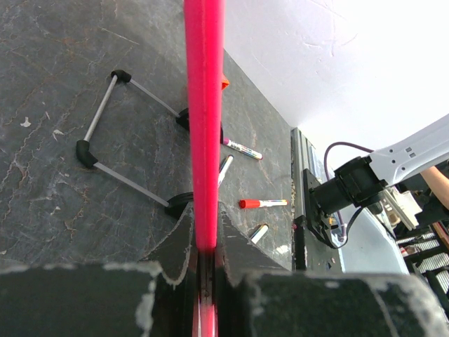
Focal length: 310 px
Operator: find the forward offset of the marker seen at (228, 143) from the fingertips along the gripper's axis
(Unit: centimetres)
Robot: approximately 25.2 centimeters
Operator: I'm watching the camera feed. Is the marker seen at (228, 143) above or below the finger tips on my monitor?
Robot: above
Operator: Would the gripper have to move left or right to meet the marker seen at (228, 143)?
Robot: right
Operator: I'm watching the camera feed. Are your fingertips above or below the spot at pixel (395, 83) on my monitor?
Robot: below
